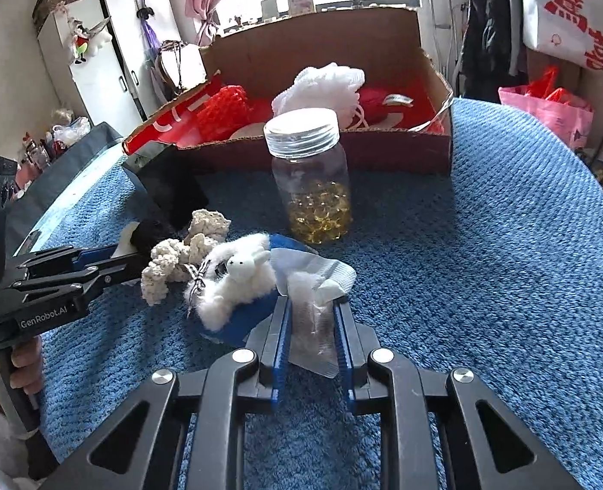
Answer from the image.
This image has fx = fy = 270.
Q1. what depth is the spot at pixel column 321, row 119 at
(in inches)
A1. I'd estimate 5.1 in.

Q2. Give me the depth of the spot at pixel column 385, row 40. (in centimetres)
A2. Its depth is about 30.0 cm.

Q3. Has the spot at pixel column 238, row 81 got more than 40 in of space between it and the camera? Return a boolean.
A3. False

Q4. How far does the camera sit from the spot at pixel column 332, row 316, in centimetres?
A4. Estimated at 11.5 cm.

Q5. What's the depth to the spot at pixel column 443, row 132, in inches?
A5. 6.3 in.

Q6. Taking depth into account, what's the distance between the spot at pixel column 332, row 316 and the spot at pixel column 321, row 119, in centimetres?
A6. approx 10.0 cm

